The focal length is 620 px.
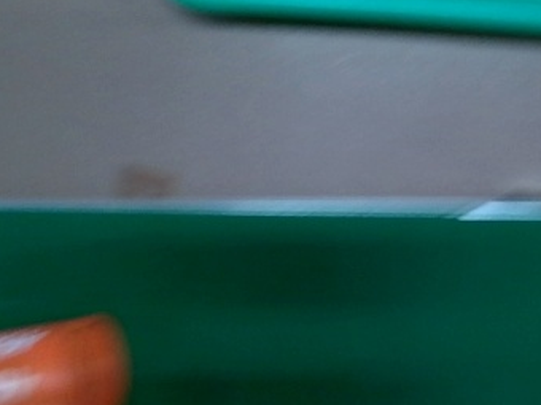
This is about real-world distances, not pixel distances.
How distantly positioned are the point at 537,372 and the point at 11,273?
0.223 m

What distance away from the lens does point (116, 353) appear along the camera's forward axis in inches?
10.33

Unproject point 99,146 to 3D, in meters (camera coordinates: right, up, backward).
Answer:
(-0.089, 0.029, -0.335)

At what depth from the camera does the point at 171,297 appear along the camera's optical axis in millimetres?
260

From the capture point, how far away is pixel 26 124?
33.9 cm

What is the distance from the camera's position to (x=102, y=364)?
251mm

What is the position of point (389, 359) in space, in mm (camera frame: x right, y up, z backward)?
(49, -65, -250)

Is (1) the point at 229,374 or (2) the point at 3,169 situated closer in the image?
(1) the point at 229,374

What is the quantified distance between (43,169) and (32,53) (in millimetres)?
61

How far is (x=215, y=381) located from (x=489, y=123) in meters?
0.183

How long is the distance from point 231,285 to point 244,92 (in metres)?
0.112

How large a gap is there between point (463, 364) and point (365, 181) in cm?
10.9

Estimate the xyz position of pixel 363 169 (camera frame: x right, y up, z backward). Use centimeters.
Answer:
(4.9, 1.7, -31.6)

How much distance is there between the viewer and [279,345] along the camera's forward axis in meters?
0.256

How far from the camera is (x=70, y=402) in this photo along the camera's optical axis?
232mm

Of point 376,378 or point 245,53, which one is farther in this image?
point 245,53

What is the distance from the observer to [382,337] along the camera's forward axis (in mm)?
250

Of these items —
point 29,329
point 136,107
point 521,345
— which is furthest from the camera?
point 136,107

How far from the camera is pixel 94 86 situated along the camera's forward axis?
13.09 inches

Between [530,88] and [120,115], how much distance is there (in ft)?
0.695

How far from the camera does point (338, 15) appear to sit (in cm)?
29.3

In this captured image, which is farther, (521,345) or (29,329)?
(29,329)

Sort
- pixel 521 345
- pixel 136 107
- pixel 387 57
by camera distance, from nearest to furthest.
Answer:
pixel 521 345 < pixel 387 57 < pixel 136 107
